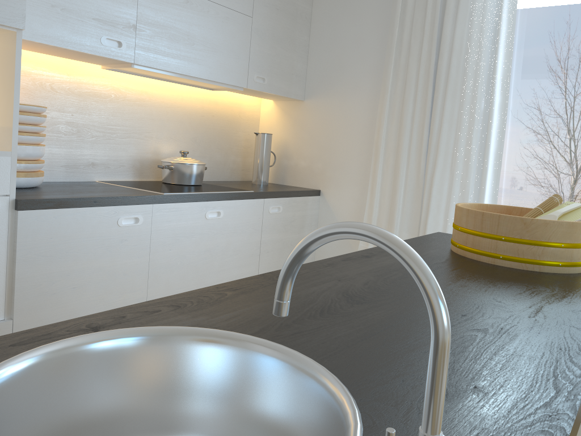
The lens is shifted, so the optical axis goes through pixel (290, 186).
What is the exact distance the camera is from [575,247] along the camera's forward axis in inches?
51.8

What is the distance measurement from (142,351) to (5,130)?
1.47m

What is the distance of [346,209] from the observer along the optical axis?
330cm

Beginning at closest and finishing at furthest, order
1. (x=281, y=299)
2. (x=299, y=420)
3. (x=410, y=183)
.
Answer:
(x=281, y=299), (x=299, y=420), (x=410, y=183)

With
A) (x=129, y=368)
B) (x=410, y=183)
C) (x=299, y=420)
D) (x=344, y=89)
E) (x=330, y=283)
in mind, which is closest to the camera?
(x=299, y=420)

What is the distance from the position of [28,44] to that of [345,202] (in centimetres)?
202

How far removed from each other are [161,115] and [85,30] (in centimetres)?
90

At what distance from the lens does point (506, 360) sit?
69 cm

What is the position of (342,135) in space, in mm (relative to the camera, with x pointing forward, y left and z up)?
(3313, -343, 336)

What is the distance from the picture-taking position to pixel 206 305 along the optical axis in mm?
820

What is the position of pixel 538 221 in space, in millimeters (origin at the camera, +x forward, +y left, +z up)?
(1304, -644, -90)

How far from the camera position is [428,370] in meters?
0.34

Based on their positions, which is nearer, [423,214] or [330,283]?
[330,283]

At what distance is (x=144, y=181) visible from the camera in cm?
288

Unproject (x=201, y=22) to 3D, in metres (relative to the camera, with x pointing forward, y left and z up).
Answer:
(2.66, 0.47, 0.87)

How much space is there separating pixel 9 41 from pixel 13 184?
20.2 inches

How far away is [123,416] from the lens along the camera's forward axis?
0.66m

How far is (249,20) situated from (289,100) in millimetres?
751

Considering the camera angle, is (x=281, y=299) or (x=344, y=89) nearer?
(x=281, y=299)

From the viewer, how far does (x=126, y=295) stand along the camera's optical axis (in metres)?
2.23

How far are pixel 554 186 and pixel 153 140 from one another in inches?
88.6

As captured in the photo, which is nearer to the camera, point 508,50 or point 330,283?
point 330,283

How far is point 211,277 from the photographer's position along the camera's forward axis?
8.73 feet
